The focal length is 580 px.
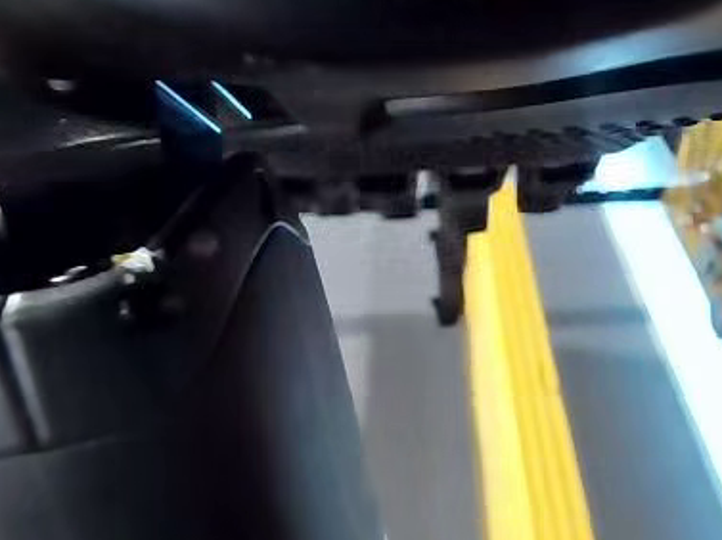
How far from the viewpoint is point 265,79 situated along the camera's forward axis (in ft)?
0.203

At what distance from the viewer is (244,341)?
0.200 feet

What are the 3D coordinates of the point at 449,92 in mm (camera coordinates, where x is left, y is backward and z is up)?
(-10, -63, 20)

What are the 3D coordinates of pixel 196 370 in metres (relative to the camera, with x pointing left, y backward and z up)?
(0.016, -0.056, -0.010)

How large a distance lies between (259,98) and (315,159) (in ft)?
0.048

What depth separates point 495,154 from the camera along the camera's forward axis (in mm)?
80

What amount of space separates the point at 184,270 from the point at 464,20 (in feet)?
0.120

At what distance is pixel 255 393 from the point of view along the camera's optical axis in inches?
2.43

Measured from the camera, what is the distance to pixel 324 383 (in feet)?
0.245

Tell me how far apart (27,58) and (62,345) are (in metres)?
0.034

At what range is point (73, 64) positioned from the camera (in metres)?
0.063

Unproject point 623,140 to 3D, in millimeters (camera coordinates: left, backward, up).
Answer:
(-36, -78, 18)

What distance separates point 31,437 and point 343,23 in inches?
1.85

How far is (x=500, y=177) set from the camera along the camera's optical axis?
0.092 metres

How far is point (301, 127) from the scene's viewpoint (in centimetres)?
7.6

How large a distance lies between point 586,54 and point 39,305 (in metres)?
0.057

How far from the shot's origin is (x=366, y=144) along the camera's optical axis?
7.8 cm
